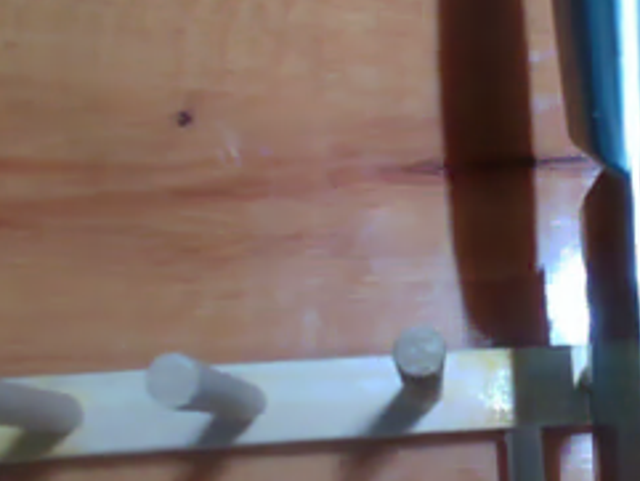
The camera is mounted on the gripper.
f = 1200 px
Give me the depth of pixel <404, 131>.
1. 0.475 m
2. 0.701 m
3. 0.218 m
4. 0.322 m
4. 0.322 m
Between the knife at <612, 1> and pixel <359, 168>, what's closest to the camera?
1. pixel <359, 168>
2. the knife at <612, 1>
2. the knife at <612, 1>
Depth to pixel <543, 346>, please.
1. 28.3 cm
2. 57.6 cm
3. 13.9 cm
1. 28.3 cm
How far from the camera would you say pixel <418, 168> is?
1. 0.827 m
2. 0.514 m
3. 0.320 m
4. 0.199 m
3. 0.320 m
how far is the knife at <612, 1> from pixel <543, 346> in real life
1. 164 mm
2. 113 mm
2. 113 mm
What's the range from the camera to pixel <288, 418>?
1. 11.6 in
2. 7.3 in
1. 11.6 in
